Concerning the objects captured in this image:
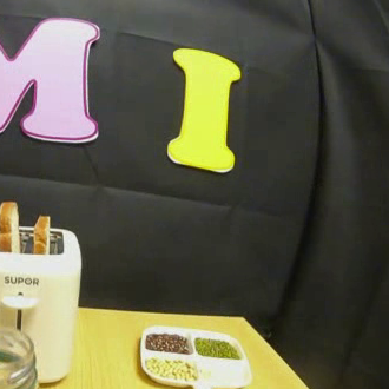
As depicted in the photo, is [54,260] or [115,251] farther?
[115,251]

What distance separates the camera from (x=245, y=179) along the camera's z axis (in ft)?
2.813

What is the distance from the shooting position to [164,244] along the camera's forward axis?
30.85 inches

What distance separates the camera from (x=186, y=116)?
800 millimetres

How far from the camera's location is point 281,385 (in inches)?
18.82

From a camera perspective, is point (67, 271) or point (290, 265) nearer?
point (67, 271)

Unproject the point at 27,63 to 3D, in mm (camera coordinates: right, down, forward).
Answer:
(-284, -302, 666)

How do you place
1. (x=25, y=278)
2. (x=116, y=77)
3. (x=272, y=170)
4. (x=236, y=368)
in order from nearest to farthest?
(x=25, y=278), (x=236, y=368), (x=116, y=77), (x=272, y=170)

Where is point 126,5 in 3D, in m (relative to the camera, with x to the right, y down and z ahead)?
(-0.083, -0.474, 0.759)

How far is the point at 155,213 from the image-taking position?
0.772m

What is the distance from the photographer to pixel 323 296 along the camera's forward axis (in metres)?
0.861

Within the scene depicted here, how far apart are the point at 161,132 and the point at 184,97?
0.108 meters

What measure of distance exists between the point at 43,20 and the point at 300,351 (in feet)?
3.255

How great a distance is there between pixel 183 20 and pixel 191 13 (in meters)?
0.039

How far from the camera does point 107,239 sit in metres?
0.735

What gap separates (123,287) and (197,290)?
0.169 m

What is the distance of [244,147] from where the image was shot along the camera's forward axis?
857 millimetres

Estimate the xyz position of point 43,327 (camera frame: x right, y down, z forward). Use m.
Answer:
(-0.154, 0.162, 0.365)

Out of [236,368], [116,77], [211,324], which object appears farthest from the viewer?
[116,77]

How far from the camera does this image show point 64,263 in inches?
15.21

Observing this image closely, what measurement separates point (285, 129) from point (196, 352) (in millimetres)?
624

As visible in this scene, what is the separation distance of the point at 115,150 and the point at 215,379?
1.628 ft

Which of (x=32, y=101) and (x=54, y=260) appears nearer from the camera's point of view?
(x=54, y=260)
